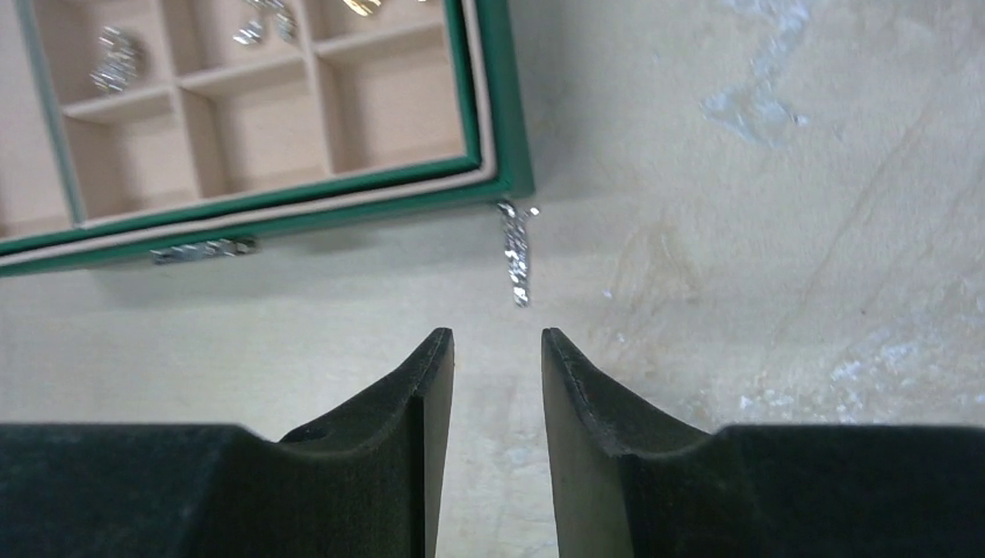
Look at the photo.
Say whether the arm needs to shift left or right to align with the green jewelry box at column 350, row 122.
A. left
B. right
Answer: A
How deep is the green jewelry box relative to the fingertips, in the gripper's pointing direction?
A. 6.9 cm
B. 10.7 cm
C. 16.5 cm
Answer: A
